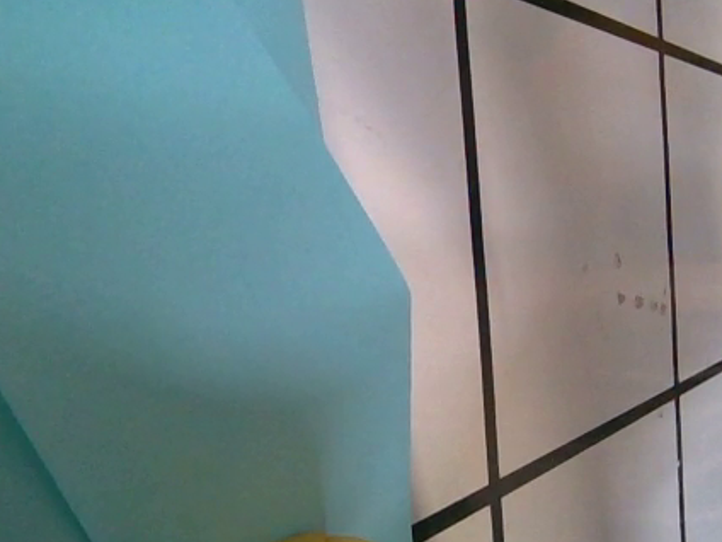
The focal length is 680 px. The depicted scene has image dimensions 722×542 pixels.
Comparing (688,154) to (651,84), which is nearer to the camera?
(651,84)

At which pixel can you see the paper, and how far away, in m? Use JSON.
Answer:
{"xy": [106, 256], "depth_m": 0.071}

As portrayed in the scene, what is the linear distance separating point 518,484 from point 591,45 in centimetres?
10.6

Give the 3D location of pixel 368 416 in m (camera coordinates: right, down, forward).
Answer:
(0.001, 0.022, 0.099)

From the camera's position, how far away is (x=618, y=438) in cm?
17.5

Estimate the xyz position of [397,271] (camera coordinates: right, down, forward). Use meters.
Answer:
(0.006, 0.000, 0.106)

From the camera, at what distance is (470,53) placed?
0.133m

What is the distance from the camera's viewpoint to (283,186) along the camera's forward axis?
90 mm

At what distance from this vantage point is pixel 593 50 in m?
0.172

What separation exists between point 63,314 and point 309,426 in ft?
0.121

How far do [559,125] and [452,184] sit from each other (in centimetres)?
4.5

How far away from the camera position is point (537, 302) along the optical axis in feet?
0.482

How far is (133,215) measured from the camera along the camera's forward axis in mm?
74

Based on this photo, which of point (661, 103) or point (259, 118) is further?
point (661, 103)

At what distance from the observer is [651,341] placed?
0.192m

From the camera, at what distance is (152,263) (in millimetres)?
75

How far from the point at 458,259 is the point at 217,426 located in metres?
0.062

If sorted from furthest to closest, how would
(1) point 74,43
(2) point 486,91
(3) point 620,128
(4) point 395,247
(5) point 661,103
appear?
(5) point 661,103
(3) point 620,128
(2) point 486,91
(4) point 395,247
(1) point 74,43
